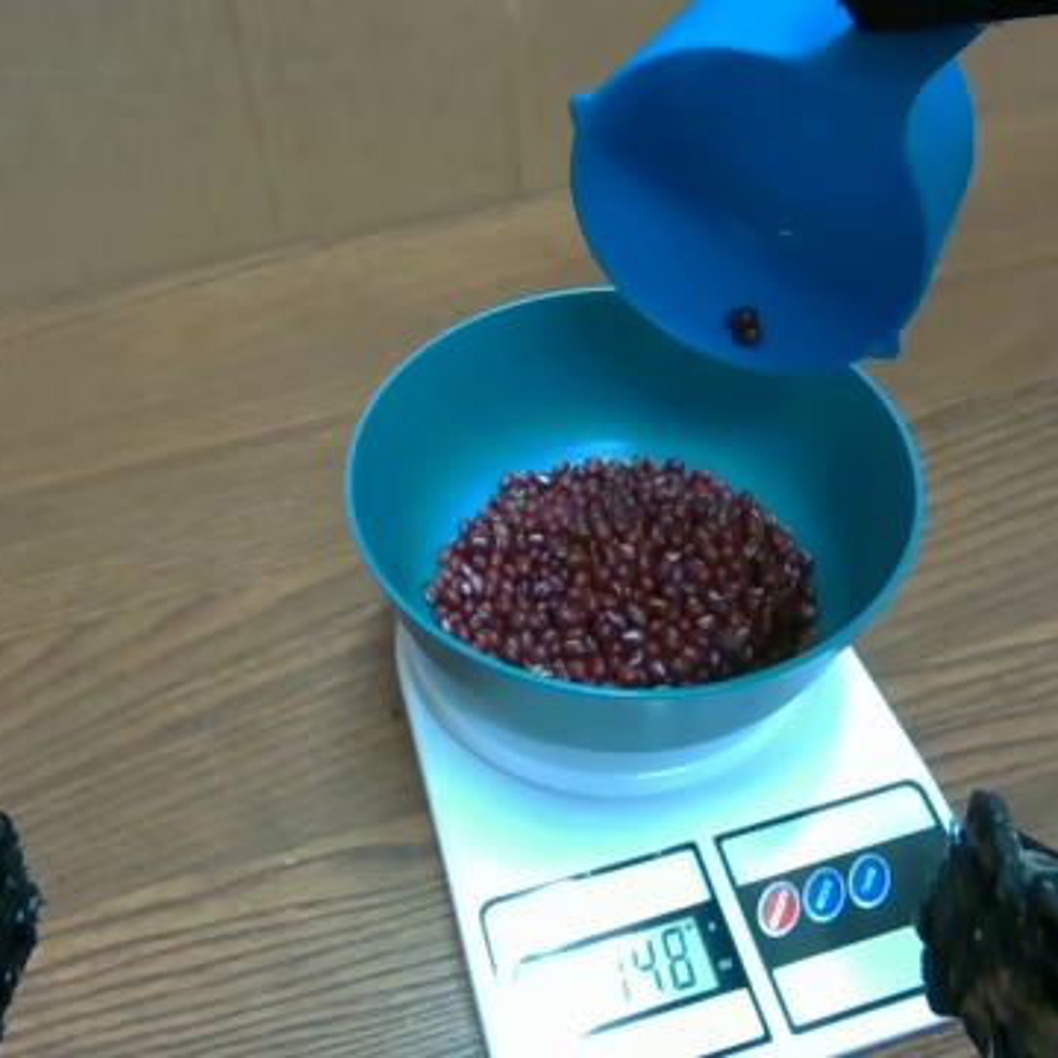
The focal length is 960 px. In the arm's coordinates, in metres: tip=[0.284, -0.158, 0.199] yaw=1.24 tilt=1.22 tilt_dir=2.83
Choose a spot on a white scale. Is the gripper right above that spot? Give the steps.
White scale: pixel (689, 883)
Spot straight below the gripper: below the picture
Error right in the picture ≈ 0.050 m
Error up in the picture ≈ 0.079 m
Picture right, in the arm's axes = (cos(yaw), sin(yaw)) = (cos(1.24), sin(1.24)) = (0.325, 0.946)
Picture up, in the arm's axes = (-sin(yaw), cos(yaw)) = (-0.946, 0.325)
Move = error right · picture right + error up · picture up = 0.050 · (0.325, 0.946) + 0.079 · (-0.946, 0.325) = (-0.058, 0.073) m
Goal = tip + move = (0.284, -0.158) + (-0.058, 0.073) = (0.226, -0.085) m
Length of the move = √((-0.058)² + 0.073²) = 0.093 m
Lined up (within 0.02 m)? 0.093 ≥ 0.02, so no
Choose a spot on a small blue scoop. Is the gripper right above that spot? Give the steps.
Small blue scoop: pixel (774, 133)
Spot straight below the gripper: below the picture
Error right in the picture ≈ 0.057 m
Error up in the picture ≈ 0.154 m
Picture right, in the arm's axes = (cos(yaw), sin(yaw)) = (cos(1.24), sin(1.24)) = (0.325, 0.946)
Picture up, in the arm's axes = (-sin(yaw), cos(yaw)) = (-0.946, 0.325)
Move = error right · picture right + error up · picture up = 0.057 · (0.325, 0.946) + 0.154 · (-0.946, 0.325) = (-0.127, 0.104) m
Goal = tip + move = (0.284, -0.158) + (-0.127, 0.104) = (0.157, -0.054) m
Length of the move = √((-0.127)² + 0.104²) = 0.164 m
Lined up (within 0.02 m)? 0.164 ≥ 0.02, so no
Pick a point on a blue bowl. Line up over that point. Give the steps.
Blue bowl: pixel (551, 383)
Spot straight below the gripper: below the picture
Error right in the picture ≈ 0.015 m
Error up in the picture ≈ 0.244 m
Picture right, in the arm's axes = (cos(yaw), sin(yaw)) = (cos(1.24), sin(1.24)) = (0.325, 0.946)
Picture up, in the arm's axes = (-sin(yaw), cos(yaw)) = (-0.946, 0.325)
Move = error right · picture right + error up · picture up = 0.015 · (0.325, 0.946) + 0.244 · (-0.946, 0.325) = (-0.226, 0.093) m
Goal = tip + move = (0.284, -0.158) + (-0.226, 0.093) = (0.058, -0.065) m
Length of the move = √((-0.226)² + 0.093²) = 0.244 m
Lined up to begin with (within 0.02 m)? 0.244 ≥ 0.02, so no
